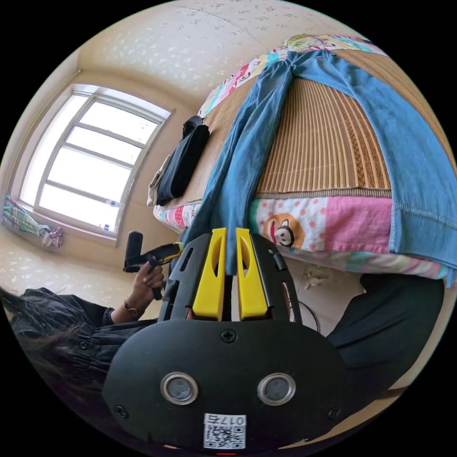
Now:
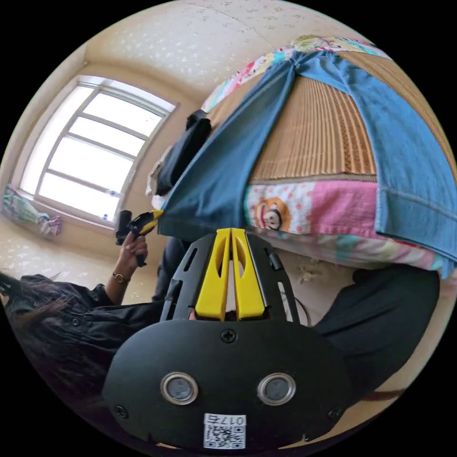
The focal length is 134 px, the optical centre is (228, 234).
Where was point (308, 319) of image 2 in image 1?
[317, 324]
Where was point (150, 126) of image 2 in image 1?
[146, 133]
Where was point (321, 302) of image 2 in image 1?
[329, 306]
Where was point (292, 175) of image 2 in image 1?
[303, 189]
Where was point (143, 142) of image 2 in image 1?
[140, 150]
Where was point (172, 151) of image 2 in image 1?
[170, 159]
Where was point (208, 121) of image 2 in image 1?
[206, 127]
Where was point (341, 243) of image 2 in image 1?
[353, 259]
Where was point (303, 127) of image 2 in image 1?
[310, 134]
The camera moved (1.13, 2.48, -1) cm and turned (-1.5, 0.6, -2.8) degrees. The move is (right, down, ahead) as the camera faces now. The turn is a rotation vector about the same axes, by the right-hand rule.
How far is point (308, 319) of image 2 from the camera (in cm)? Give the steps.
In image 1: (317, 324)
Lens distortion: too large to triangulate
Estimated depth ≈ 50.5 cm
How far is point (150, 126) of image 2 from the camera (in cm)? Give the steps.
In image 1: (146, 133)
Lens distortion: too large to triangulate
Estimated depth ≈ 127.0 cm
